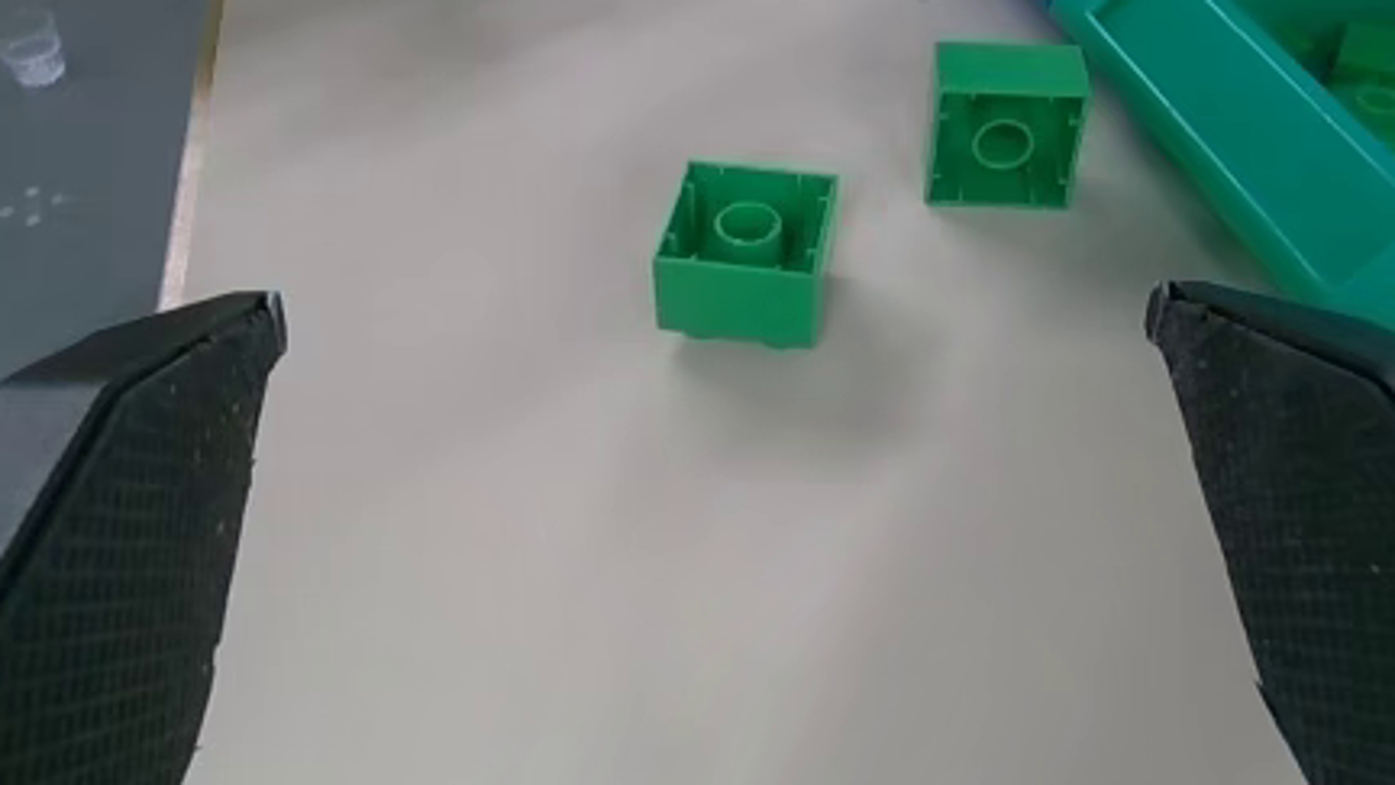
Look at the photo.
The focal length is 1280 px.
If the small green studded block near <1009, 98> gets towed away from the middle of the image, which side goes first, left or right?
Right

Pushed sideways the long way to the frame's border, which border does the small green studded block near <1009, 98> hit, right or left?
Left

